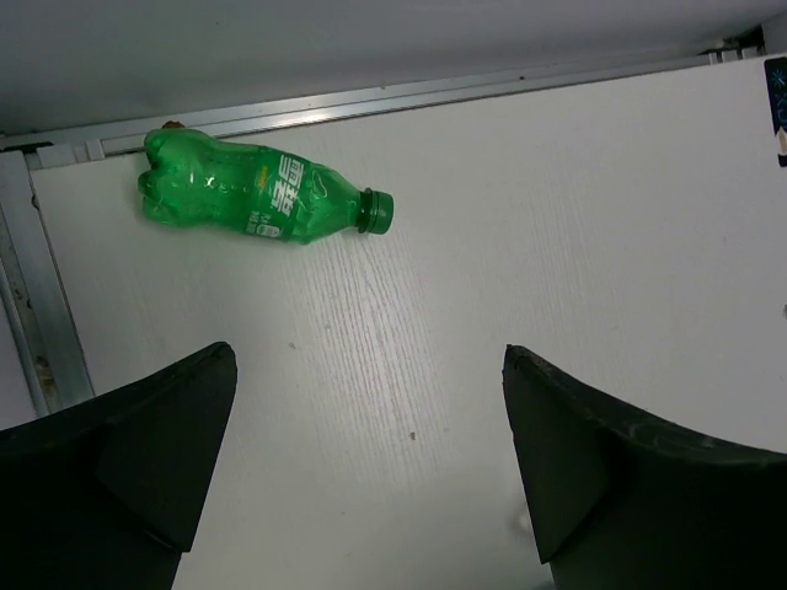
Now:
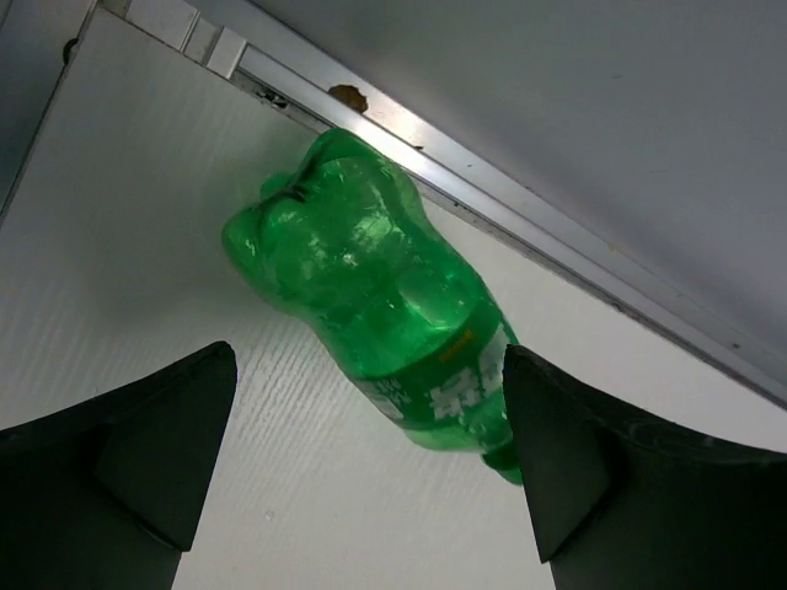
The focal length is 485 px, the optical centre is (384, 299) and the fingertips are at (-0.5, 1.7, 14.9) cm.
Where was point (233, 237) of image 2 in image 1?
[151, 214]
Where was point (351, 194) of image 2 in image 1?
[176, 155]
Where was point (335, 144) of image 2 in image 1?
[154, 142]
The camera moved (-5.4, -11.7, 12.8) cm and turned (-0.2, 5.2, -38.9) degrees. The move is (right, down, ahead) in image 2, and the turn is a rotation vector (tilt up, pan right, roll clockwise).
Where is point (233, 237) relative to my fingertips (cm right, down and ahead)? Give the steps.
Same point in image 1: (151, 214)
Lens distortion: small
With the camera's turn undone = (151, 214) rotated by (0.2, -5.2, 38.9) degrees = (210, 61)
Parallax in y = 61 − 237 = -176 px
Pixels from centre = 61 − 299 = -238 px
Depth = (focal length × move down − pixels from centre × move ahead) ÷ parallax = (485 × (-11.7) − (-238) × 12.8) ÷ (-176) = (-5674.5 − (-3046.4)) ÷ (-176) = -2628.1 ÷ (-176) = 14.9 cm
Right of the camera = (x − centre x) × depth ÷ focal length = (233 − 384) × 14.9 ÷ 485 = -4.6 cm
Down from the camera = (y − centre y) × depth ÷ focal length = (237 − 299) × 14.9 ÷ 485 = -1.9 cm
From the fingertips = (right, down, depth) − fingertips = (-4.6, -1.9, 14.9) − (-0.5, 1.7, 14.9) = (-4.1, -3.6, 0.0) cm
Between the fingers? no
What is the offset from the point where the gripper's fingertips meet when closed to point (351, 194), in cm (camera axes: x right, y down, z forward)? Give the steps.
Same point in image 1: (176, 155)
Lens distortion: small
With the camera's turn undone = (176, 155) rotated by (0.2, -5.2, 38.9) degrees = (269, 32)
Parallax in y = 32 − 194 = -162 px
Pixels from centre = 32 − 299 = -267 px
Depth = (focal length × move down − pixels from centre × move ahead) ÷ parallax = (485 × (-11.7) − (-267) × 12.8) ÷ (-162) = (-5674.5 − (-3417.6)) ÷ (-162) = -2256.9 ÷ (-162) = 13.9 cm
Right of the camera = (x − centre x) × depth ÷ focal length = (351 − 384) × 13.9 ÷ 485 = -0.9 cm
Down from the camera = (y − centre y) × depth ÷ focal length = (194 − 299) × 13.9 ÷ 485 = -3.0 cm
From the fingertips = (right, down, depth) − fingertips = (-0.9, -3.0, 13.9) − (-0.5, 1.7, 14.9) = (-0.4, -4.7, -1.0) cm
Between the fingers? no
